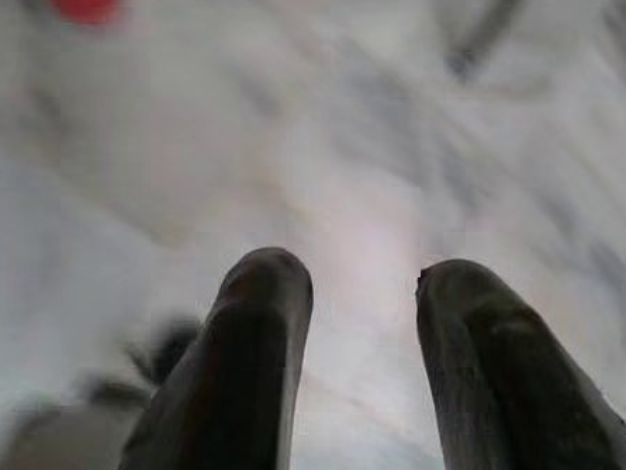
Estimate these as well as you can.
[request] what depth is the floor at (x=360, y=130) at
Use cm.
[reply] Close to 67.7 centimeters.
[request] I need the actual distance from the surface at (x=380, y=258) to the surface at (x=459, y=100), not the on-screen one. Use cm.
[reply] Best guess: 22.2 centimeters.
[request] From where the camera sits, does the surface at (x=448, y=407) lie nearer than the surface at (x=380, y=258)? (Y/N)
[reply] Y
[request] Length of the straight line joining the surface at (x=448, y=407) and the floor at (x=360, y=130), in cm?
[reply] 61.8 centimeters
